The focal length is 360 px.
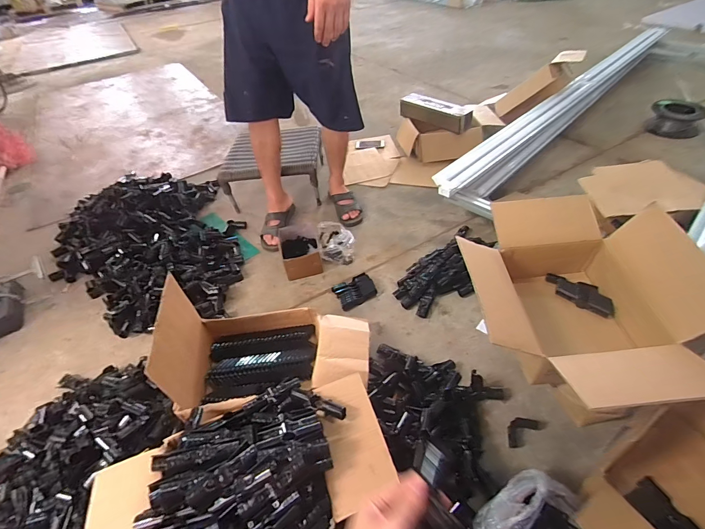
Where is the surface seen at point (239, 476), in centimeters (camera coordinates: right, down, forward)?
(-20.2, 38.1, 64.6)

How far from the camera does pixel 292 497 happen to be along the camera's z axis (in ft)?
2.081

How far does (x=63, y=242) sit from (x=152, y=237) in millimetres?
380

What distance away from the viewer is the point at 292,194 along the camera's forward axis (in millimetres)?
1672

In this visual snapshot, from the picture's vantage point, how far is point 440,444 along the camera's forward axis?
2.518ft

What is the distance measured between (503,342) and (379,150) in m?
1.392

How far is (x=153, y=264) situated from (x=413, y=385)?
3.080 feet

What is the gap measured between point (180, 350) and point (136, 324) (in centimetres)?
43.3

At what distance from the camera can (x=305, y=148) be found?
1552 mm

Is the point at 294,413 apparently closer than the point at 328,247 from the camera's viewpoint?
Yes

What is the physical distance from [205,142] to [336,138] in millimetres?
1156

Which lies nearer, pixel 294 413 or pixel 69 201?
pixel 294 413

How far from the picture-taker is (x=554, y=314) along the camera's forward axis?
903 millimetres

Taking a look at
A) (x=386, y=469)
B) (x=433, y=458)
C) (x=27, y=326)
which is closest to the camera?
(x=433, y=458)

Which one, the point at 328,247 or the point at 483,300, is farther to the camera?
the point at 328,247

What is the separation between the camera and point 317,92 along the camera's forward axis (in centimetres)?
110.4

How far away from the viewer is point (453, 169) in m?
1.285

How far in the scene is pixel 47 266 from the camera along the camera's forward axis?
142.0cm

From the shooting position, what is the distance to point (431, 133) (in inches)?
65.29

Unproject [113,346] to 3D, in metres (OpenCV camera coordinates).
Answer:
(-0.753, 0.260, 1.152)

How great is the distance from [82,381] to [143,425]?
1.015 ft

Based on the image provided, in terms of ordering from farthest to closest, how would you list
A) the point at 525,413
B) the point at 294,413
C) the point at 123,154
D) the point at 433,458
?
1. the point at 123,154
2. the point at 525,413
3. the point at 294,413
4. the point at 433,458

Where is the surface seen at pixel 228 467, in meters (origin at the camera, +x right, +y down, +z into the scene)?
(-0.223, 0.369, 0.654)
